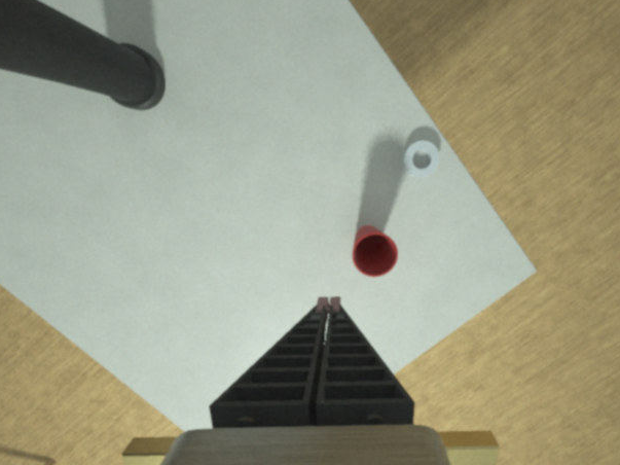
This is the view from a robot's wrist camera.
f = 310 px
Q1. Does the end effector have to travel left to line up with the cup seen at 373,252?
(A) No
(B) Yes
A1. A

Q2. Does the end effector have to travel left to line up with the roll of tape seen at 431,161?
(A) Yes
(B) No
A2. B

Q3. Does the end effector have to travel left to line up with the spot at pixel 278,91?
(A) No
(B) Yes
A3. B

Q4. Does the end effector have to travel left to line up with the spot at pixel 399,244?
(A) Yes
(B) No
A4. B

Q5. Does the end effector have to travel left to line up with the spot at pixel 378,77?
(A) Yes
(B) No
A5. B

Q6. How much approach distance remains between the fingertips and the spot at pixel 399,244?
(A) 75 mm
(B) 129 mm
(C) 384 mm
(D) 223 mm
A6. C

